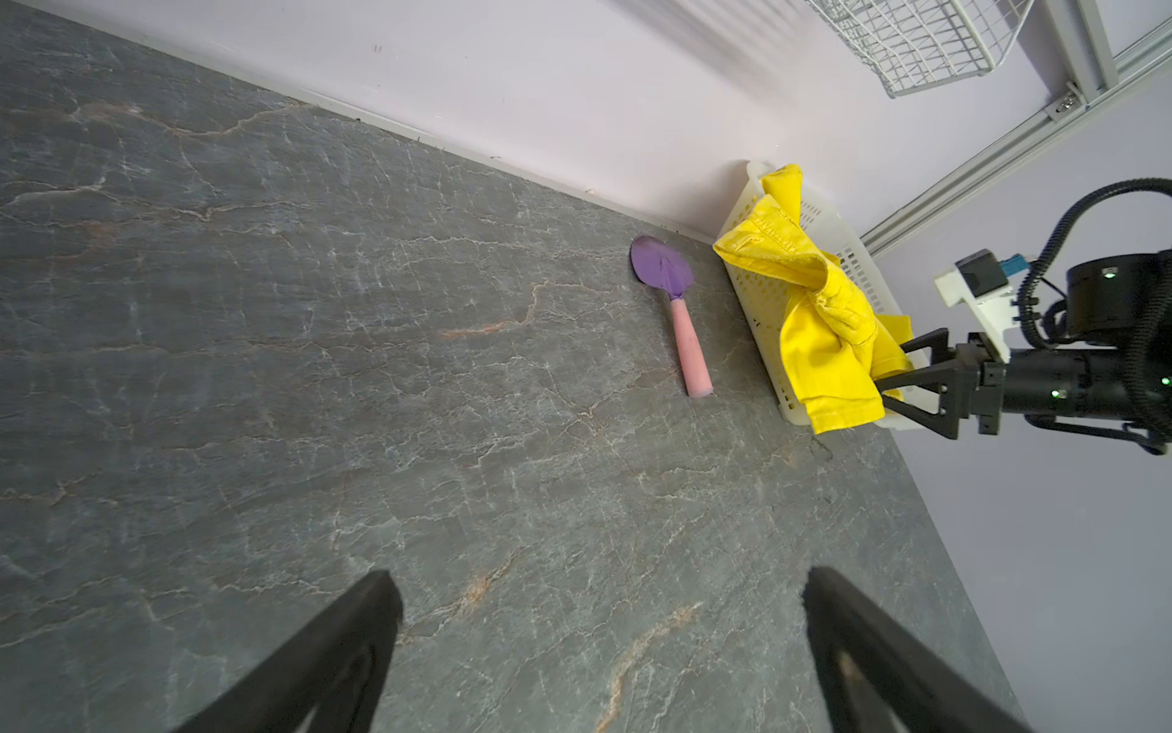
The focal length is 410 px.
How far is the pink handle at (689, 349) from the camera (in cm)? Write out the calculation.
Actual span ~ 10.3 cm
Endpoints: (677, 299), (702, 397)
Span in pixels = sqrt((702 - 677)**2 + (397 - 299)**2) = 101 px
Distance = focal length * actual span / span in pixels = 410 * 10.3 / 101 = 41.8 cm
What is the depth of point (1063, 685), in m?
0.51
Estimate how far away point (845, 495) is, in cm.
50.9
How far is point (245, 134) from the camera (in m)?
0.30
